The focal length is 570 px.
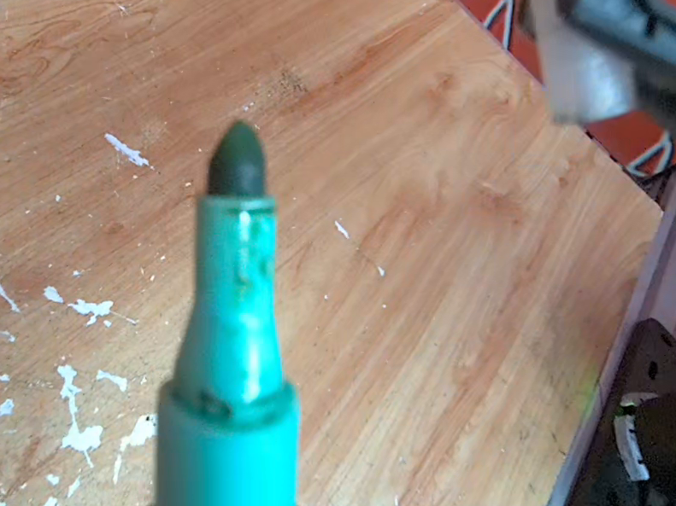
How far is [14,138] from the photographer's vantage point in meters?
0.269

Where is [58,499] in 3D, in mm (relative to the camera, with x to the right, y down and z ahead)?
(-115, 95, 224)

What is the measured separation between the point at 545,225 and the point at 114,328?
1.106 feet

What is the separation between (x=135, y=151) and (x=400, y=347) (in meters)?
0.185

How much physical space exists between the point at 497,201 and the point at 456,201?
0.041 m

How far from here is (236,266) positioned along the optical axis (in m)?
0.056

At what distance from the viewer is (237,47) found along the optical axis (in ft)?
1.260

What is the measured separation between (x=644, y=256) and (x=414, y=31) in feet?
0.814

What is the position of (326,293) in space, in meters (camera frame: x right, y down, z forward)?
(-0.009, 0.021, 0.341)

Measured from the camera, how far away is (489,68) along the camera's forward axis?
53.5 centimetres

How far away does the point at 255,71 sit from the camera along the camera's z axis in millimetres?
384

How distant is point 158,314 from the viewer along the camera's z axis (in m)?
0.279

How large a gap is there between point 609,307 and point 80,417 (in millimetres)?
382

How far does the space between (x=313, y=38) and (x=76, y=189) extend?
225 millimetres

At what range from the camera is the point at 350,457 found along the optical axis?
1.010 ft

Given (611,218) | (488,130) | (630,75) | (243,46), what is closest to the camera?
(630,75)

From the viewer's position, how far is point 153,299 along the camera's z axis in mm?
280

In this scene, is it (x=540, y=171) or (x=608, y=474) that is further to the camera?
(x=540, y=171)

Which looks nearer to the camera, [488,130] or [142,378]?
[142,378]

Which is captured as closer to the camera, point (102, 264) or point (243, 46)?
point (102, 264)

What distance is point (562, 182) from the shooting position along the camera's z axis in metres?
0.513

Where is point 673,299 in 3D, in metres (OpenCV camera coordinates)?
(0.250, 0.030, 0.523)

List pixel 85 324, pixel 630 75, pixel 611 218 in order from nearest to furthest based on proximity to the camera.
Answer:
pixel 630 75, pixel 85 324, pixel 611 218
